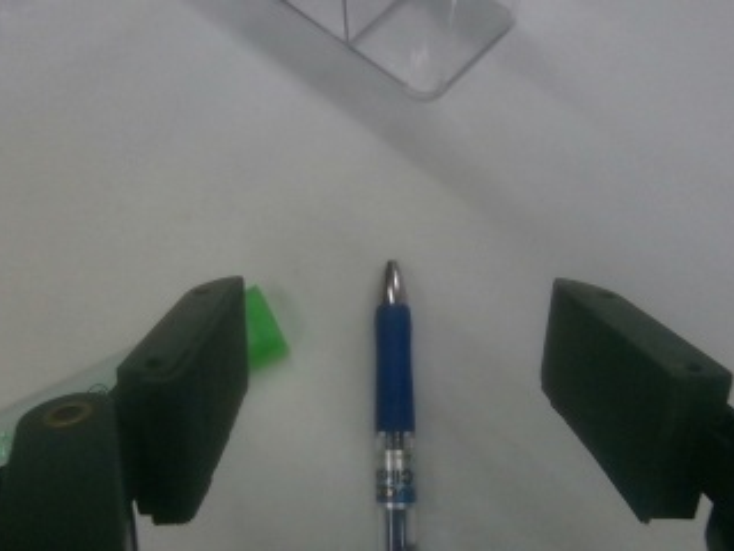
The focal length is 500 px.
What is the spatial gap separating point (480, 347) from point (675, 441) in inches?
3.73

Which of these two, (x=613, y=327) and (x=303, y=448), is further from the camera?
(x=303, y=448)

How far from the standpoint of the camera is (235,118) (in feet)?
0.638

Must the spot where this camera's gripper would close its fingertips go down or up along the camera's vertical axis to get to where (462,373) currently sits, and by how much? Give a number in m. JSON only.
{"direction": "down", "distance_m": 0.025}

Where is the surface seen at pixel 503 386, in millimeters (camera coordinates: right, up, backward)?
(43, -35, -159)

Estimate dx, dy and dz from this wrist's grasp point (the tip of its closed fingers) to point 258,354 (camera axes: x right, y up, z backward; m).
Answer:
(-0.038, -0.017, -0.038)

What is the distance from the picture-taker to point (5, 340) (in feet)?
0.541

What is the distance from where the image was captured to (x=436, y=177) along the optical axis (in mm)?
184

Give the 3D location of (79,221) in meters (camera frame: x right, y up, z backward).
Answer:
(-0.106, 0.020, -0.180)

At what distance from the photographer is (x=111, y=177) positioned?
18.6 cm

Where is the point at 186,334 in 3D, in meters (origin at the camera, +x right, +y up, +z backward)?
(-0.028, -0.009, -0.076)

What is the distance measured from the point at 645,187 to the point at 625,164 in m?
0.011

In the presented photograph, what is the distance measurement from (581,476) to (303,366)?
91 mm

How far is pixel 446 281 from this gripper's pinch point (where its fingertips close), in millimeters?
63

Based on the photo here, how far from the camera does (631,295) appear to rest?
0.553 feet

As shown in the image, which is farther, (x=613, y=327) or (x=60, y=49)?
(x=60, y=49)

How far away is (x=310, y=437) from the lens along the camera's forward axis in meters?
0.154

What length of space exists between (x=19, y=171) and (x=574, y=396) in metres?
0.207

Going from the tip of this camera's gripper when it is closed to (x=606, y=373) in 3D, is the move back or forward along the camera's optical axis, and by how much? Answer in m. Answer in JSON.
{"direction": "back", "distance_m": 0.031}

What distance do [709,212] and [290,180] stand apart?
0.150 metres

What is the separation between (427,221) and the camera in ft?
0.586

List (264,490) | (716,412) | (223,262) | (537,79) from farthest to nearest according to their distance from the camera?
(537,79)
(223,262)
(264,490)
(716,412)

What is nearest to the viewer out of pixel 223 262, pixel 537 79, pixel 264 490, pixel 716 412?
pixel 716 412

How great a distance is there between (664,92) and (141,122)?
0.205 m

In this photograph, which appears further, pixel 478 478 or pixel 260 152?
pixel 260 152

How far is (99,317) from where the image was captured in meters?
0.168

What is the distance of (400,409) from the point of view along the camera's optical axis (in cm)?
14.6
